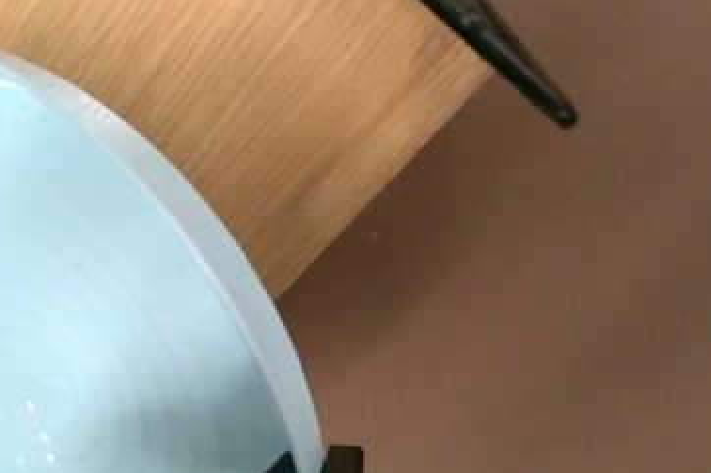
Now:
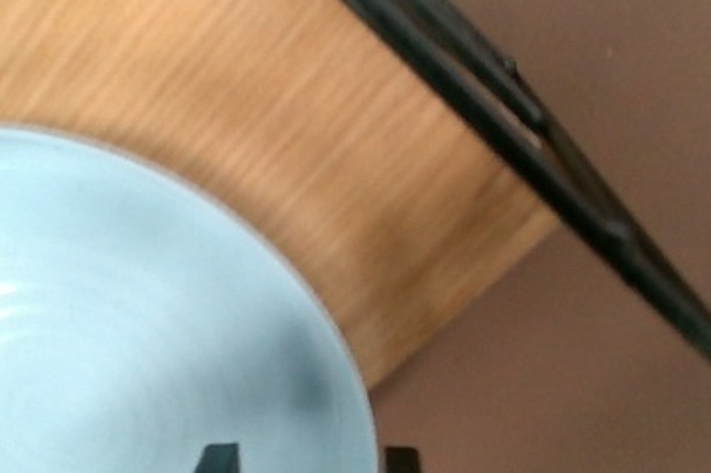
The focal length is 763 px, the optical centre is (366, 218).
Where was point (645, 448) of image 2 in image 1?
[609, 328]
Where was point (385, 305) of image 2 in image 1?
[345, 159]
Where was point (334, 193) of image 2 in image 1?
[295, 62]
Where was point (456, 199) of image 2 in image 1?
[398, 62]
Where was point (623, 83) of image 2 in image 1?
out of view
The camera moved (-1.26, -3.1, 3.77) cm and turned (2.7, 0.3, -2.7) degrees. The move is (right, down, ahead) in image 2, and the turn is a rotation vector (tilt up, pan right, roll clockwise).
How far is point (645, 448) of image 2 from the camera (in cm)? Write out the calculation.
Same point in image 1: (609, 328)
Lens distortion: small
Corrected for the turn = (609, 328) rotated by (-2.7, -0.3, 2.7) degrees = (600, 376)
Disparity in y = 376 − 448 = -72 px
Pixels from centre = 376 − 218 = 158 px
Depth = (focal length × move down − pixels from centre × move ahead) ÷ disparity = (763 × (-3.1) − 158 × 3.77) ÷ (-72) = (-2365.3 − 595.66) ÷ (-72) = -2960.96 ÷ (-72) = 41.1 cm
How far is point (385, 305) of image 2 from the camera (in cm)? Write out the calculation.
Same point in image 1: (345, 159)
Lens distortion: small
Corrected for the turn = (345, 159) rotated by (-2.7, -0.3, 2.7) degrees = (343, 194)
Disparity in y = 194 − 305 = -111 px
Pixels from centre = 194 − 218 = -24 px
Depth = (focal length × move down − pixels from centre × move ahead) ÷ disparity = (763 × (-3.1) − (-24) × 3.77) ÷ (-111) = (-2365.3 − (-90.48)) ÷ (-111) = -2274.82 ÷ (-111) = 20.5 cm
